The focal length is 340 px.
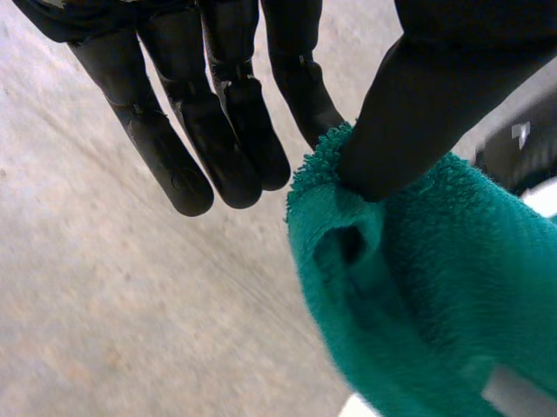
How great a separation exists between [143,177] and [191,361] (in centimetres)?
37.3

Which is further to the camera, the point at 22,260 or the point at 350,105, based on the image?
the point at 350,105

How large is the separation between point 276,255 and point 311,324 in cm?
15.9

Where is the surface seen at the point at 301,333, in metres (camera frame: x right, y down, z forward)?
(0.045, 0.248, 0.693)

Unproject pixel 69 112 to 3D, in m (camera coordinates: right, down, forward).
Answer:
(-0.431, -0.204, 0.695)

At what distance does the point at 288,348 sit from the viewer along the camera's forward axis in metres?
0.678

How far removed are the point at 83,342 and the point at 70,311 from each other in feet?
0.199

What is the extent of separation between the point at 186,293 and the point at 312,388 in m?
0.311

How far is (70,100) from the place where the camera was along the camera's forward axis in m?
0.702

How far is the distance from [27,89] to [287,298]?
67.9cm

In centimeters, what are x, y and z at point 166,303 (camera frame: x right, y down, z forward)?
(-21.3, 17.5, 64.3)

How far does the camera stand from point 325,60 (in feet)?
3.020

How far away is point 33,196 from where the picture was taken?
635 millimetres

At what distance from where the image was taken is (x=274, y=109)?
83.0 cm

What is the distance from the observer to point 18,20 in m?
0.716

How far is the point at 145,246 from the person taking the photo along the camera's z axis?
66.2 cm

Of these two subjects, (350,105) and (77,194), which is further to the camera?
(350,105)

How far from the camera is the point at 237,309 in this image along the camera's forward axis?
0.673 meters

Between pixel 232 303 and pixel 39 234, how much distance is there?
0.379 metres

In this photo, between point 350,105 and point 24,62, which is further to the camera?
point 350,105

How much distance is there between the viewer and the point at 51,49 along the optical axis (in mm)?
720
